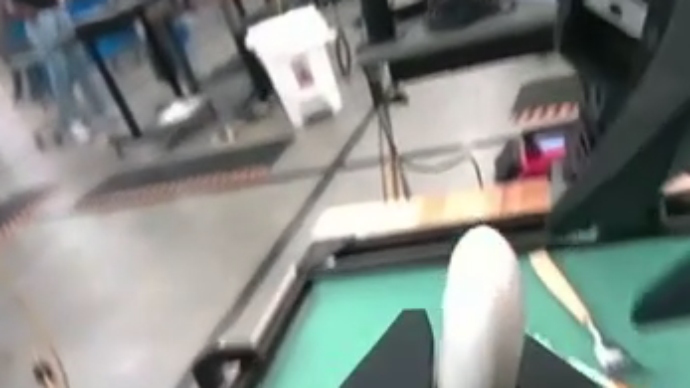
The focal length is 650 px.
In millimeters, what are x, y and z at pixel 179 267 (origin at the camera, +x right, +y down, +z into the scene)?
(-746, 339, 2984)

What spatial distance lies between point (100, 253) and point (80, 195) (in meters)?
1.094

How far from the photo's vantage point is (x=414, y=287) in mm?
668

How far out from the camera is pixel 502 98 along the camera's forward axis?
11.359 ft

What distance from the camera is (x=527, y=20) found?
920 mm

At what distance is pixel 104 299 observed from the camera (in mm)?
2947

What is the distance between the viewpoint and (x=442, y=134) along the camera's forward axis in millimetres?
3300

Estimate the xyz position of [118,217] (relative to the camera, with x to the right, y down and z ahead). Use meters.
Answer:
(-1.287, 0.142, 3.775)

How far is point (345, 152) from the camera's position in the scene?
3541 mm

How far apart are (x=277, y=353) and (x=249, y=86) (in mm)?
4296

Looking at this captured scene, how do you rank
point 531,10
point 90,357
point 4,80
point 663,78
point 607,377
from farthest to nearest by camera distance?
1. point 4,80
2. point 90,357
3. point 531,10
4. point 607,377
5. point 663,78

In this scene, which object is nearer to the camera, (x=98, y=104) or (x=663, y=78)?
(x=663, y=78)

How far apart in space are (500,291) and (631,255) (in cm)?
58.0

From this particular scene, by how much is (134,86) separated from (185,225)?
212.6 cm

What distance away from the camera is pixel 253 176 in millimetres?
3661

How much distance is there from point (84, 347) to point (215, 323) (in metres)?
0.591

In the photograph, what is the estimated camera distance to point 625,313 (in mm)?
531

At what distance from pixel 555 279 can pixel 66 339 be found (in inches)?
102.41

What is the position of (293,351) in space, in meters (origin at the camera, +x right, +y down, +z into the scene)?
(-0.051, 0.158, 0.646)

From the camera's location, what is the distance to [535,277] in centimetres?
61.5

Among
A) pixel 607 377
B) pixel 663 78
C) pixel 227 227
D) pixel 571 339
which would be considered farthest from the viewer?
pixel 227 227

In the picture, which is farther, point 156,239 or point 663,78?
point 156,239

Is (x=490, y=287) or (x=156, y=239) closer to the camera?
(x=490, y=287)
